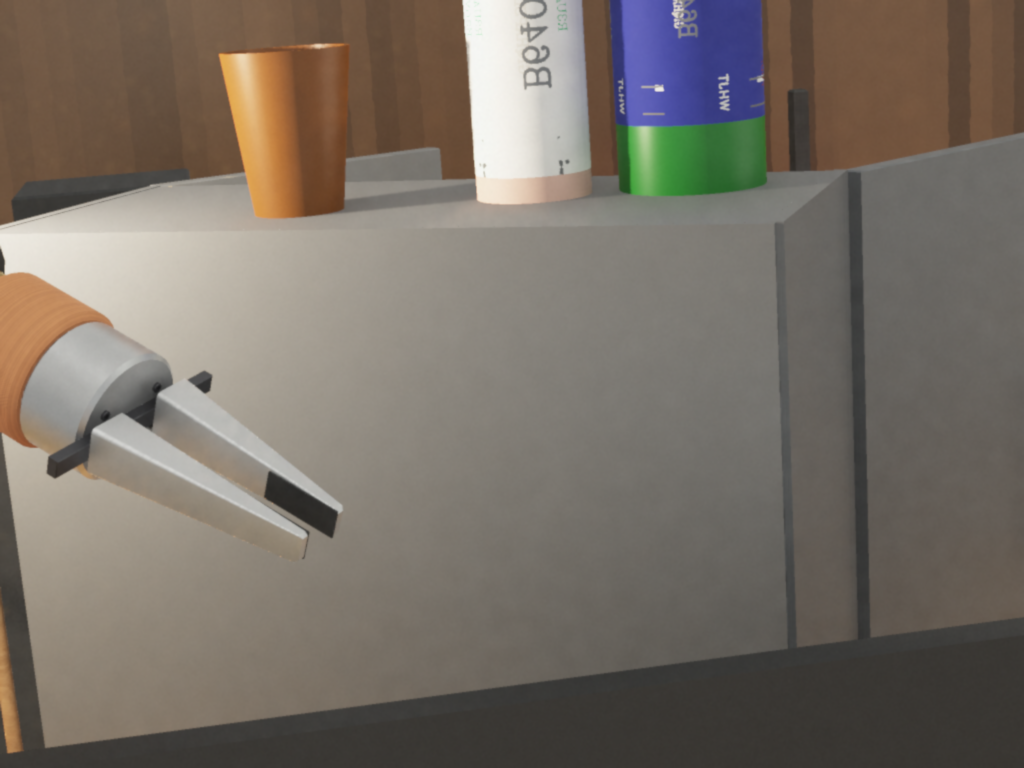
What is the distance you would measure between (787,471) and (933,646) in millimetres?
159

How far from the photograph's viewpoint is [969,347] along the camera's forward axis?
1179mm

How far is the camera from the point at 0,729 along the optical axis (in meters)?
1.795

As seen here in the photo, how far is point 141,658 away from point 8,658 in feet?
0.749

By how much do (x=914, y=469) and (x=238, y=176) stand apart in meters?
0.521

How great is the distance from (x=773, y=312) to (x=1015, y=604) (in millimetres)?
465

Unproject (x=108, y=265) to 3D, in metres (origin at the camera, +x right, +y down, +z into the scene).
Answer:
(-0.235, -0.069, 1.030)

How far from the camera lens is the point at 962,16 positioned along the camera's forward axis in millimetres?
3737

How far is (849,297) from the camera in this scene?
109.4 centimetres

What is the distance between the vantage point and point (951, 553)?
1196mm

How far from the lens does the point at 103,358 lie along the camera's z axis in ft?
2.589

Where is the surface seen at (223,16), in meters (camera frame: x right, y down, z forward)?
(-0.576, -0.733, 3.524)

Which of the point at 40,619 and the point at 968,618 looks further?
the point at 968,618

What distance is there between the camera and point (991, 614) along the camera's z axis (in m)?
1.241

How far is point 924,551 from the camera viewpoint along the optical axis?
1173 millimetres

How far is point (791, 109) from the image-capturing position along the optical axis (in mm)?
3532

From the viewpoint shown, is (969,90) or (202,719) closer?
(202,719)

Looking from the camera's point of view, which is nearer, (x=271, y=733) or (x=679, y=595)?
(x=271, y=733)

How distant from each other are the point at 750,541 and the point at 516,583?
0.452 ft

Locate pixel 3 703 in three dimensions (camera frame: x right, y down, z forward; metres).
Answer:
(-0.368, 0.231, 1.278)

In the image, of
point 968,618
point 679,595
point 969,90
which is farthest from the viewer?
point 969,90

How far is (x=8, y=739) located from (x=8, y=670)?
53mm

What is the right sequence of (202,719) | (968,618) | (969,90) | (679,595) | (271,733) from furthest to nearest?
(969,90) > (968,618) > (202,719) > (679,595) > (271,733)
